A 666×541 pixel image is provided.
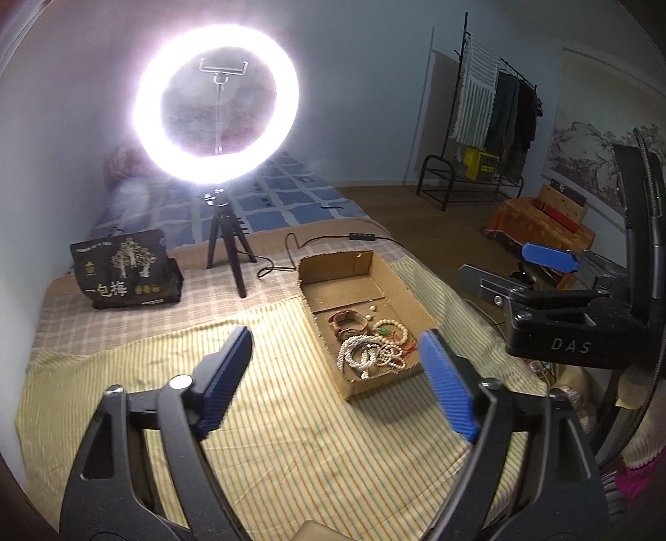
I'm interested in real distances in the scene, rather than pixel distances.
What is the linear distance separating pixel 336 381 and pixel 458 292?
0.960m

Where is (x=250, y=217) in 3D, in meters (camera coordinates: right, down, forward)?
(-0.258, -0.141, 0.767)

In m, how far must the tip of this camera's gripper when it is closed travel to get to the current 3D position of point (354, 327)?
0.310

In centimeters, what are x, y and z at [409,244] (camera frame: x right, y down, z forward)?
(43.4, -9.8, 141.3)

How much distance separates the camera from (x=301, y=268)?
47.9 cm

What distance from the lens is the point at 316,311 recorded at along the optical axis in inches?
17.53

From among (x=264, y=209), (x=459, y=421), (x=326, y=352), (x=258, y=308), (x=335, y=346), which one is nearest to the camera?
(x=459, y=421)

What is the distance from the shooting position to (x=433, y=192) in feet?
7.019

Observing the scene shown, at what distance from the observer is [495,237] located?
60.68 inches

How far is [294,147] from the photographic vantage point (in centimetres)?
166.7

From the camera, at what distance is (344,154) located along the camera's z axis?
1.868 metres

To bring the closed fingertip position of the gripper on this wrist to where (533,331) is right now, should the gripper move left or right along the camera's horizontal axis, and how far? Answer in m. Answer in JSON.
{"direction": "right", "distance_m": 0.084}

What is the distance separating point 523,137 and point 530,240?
3.915ft

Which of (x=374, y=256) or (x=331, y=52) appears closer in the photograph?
(x=374, y=256)

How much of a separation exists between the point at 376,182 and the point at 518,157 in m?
1.508

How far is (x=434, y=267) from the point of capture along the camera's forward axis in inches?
49.18

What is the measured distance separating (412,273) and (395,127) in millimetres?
1777

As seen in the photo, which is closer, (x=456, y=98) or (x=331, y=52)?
(x=331, y=52)

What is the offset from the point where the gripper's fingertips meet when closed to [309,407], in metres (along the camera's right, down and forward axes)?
(-0.032, 0.162, 0.177)

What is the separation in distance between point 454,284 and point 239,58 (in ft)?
3.972

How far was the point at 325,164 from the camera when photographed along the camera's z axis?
1.849 metres

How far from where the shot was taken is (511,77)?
1.346m

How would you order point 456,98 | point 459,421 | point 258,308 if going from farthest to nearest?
1. point 456,98
2. point 258,308
3. point 459,421

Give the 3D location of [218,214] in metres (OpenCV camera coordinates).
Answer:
(-0.205, -0.084, 0.421)

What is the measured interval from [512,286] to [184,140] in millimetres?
431

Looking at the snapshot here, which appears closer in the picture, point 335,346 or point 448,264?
point 335,346

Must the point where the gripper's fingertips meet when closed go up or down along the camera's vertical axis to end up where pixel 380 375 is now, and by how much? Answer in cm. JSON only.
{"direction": "down", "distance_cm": 10.6}
